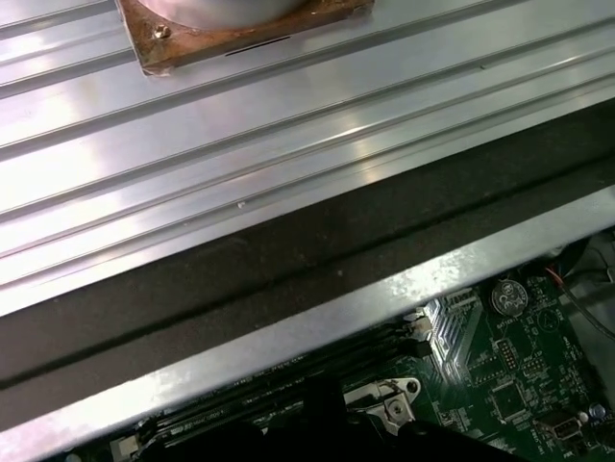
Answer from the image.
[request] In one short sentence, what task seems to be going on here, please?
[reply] Someone or something seems to be working on computer hardware, perhaps assembling it or taking it apart.
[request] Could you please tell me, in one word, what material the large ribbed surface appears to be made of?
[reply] Metal
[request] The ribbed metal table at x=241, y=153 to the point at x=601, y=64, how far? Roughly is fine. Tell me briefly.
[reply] roughly 10 inches
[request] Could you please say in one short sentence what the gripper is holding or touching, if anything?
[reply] Nothing is clearly held, as only dark shapes can be seen at the bottom edge of the photo.
